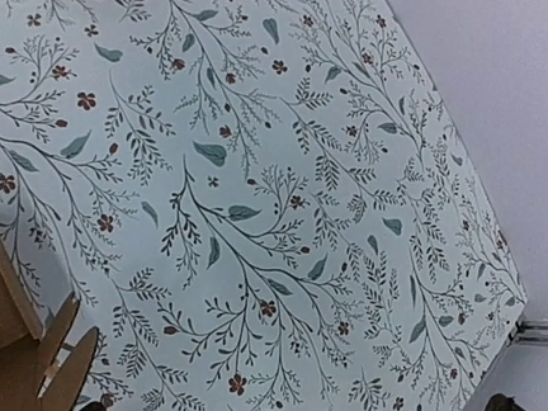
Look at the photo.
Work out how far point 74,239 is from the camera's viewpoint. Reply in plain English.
Maybe 31.7 cm.
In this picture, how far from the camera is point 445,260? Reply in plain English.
Looks like 52.1 cm.
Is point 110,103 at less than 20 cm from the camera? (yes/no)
no
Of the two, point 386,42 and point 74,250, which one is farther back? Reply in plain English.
Point 386,42 sits farther back.
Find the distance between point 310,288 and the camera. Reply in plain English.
About 41.6 cm.
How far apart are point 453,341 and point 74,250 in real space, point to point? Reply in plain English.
Estimated: 45.7 cm.
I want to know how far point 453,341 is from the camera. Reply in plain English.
Somewhere near 50.9 cm.
